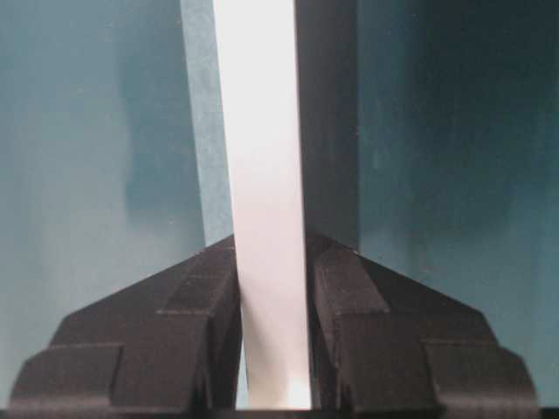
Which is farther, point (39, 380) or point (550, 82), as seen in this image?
point (550, 82)

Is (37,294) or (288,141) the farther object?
(37,294)

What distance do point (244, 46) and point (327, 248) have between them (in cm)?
5.2

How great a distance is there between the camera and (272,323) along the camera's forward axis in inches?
4.84

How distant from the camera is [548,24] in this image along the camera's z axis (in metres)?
0.14

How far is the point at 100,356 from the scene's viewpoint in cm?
7.7

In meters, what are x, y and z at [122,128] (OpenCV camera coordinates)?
(-0.042, -0.025, 0.157)

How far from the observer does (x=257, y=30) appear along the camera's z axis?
4.03 inches

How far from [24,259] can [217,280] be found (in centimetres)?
9.6

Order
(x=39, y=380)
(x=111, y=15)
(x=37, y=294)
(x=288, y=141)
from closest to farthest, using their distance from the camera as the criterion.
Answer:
(x=39, y=380) → (x=288, y=141) → (x=111, y=15) → (x=37, y=294)

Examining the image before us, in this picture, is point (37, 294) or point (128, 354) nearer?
point (128, 354)

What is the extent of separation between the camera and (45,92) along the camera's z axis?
15.4cm

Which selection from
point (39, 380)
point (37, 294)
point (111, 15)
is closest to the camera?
point (39, 380)

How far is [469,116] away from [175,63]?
0.08 metres

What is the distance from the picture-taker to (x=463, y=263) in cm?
16.8

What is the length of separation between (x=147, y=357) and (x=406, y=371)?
0.04m

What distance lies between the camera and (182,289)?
101mm

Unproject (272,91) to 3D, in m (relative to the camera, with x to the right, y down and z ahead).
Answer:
(-0.001, -0.024, 0.106)

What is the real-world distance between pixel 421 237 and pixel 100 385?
0.12 m

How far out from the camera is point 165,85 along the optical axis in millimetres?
152

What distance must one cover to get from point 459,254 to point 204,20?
0.10m

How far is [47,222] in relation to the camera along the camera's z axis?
0.17 meters

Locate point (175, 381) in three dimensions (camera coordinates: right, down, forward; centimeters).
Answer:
(-1.3, 2.1, 7.3)
